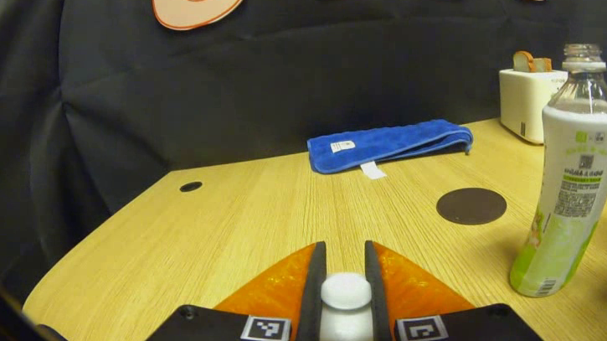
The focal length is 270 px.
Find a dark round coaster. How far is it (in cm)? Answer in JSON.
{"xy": [470, 206], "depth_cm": 31.8}
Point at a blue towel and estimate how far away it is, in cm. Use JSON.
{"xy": [343, 150], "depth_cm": 57.2}
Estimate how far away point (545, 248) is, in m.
0.134
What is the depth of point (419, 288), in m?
0.093
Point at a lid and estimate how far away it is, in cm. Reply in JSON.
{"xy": [347, 288], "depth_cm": 9.9}
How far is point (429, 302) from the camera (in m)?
0.081
